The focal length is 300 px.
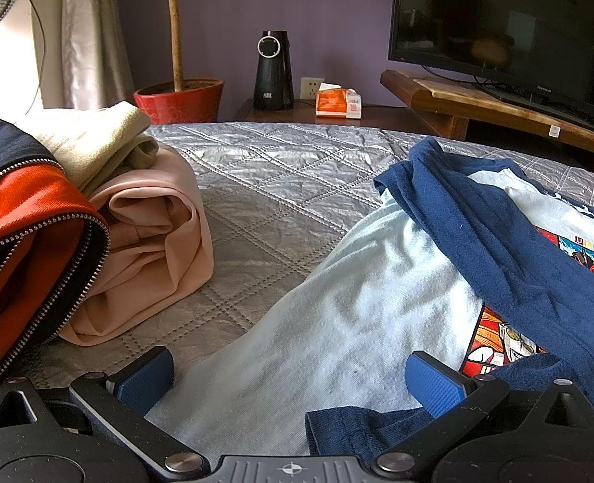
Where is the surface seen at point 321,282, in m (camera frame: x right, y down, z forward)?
(0.013, 0.021, 0.162)

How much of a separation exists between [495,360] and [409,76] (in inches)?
47.88

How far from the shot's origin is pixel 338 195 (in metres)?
0.249

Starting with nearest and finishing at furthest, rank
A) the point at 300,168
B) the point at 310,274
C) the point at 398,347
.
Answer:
the point at 398,347, the point at 310,274, the point at 300,168

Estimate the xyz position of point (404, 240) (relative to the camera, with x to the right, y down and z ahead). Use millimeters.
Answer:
(65, -1, 188)

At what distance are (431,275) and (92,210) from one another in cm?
16.7

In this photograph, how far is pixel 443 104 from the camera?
2.820 ft

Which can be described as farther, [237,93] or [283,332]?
[237,93]

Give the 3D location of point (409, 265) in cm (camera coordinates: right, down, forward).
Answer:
(6.3, 1.3, 17.3)

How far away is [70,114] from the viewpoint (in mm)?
167

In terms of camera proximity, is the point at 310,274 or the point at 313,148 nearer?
the point at 310,274

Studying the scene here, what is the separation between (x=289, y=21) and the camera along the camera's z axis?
1.262 m

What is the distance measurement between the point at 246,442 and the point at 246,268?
0.325 feet

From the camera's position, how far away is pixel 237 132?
37.6cm

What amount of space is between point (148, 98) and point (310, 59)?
0.854 m

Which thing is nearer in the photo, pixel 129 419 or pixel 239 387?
pixel 129 419

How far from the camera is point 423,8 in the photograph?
843 millimetres

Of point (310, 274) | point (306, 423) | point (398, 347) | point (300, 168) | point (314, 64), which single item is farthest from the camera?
point (314, 64)

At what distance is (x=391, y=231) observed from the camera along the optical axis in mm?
195

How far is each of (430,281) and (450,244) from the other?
25 millimetres

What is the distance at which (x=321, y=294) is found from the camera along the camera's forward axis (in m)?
0.155

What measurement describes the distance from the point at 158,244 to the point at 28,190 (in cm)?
7.5

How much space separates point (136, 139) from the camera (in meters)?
0.160
